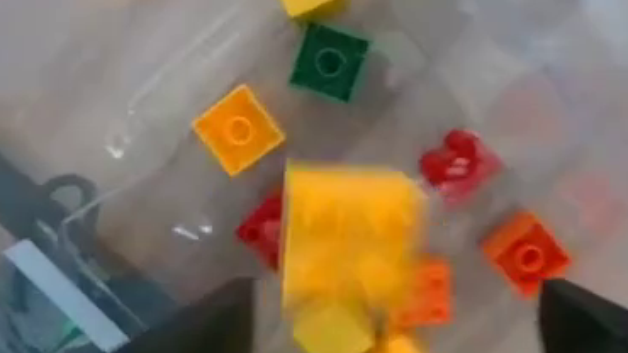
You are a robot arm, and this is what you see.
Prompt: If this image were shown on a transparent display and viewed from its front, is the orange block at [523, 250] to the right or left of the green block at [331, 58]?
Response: right

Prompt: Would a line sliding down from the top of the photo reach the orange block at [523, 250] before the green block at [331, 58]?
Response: no

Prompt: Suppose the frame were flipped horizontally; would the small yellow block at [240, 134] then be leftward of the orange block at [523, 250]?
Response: no

